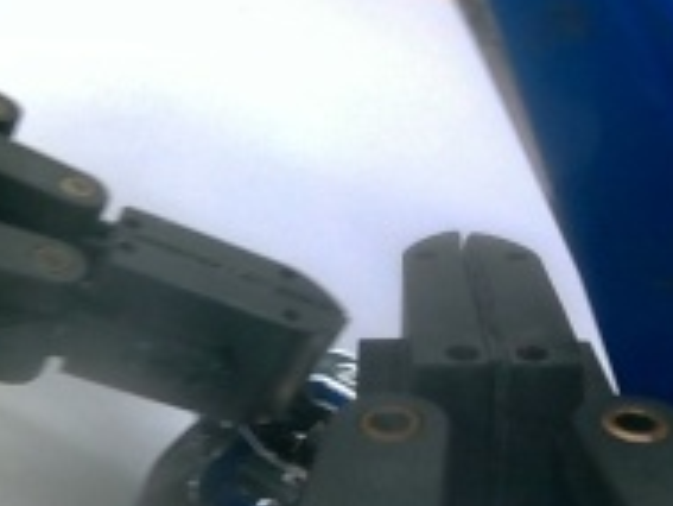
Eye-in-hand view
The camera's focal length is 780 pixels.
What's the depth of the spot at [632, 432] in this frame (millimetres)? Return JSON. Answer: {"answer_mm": 66}
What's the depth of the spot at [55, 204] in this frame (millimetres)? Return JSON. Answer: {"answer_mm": 123}
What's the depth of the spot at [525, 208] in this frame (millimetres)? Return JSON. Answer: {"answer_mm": 221}
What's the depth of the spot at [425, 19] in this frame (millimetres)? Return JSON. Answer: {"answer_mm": 321}
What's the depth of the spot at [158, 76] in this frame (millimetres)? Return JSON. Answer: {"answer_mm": 293}
